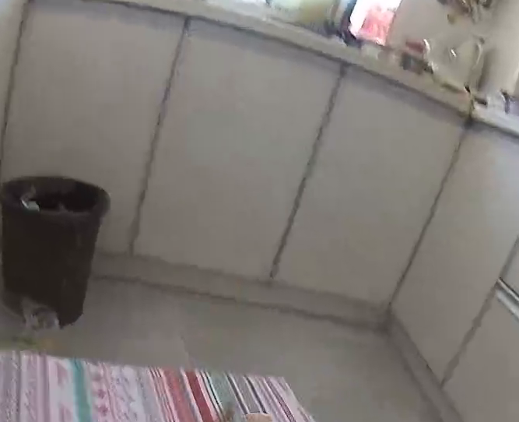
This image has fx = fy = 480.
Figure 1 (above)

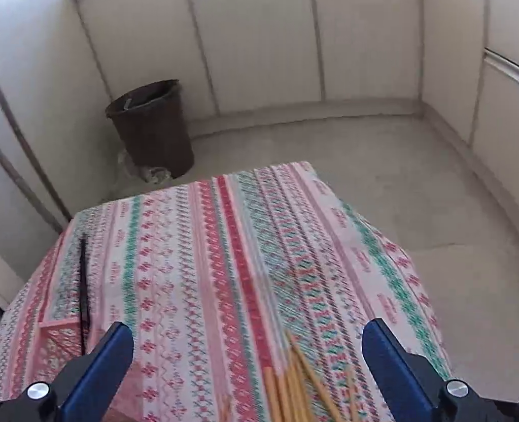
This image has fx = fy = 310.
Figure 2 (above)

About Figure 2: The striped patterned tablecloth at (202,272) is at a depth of 36.7 centimeters.
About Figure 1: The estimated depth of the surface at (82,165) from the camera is 116.9 centimeters.
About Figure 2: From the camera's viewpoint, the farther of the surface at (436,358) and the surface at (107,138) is the surface at (107,138).
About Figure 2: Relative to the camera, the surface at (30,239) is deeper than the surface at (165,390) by 32.8 centimeters.
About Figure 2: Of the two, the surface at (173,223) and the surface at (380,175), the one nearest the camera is the surface at (173,223).
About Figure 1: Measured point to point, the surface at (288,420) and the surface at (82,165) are 86.3 centimeters apart.
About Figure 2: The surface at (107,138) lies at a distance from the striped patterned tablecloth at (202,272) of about 90.6 centimeters.
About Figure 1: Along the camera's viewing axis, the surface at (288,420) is 57.5 centimeters out.
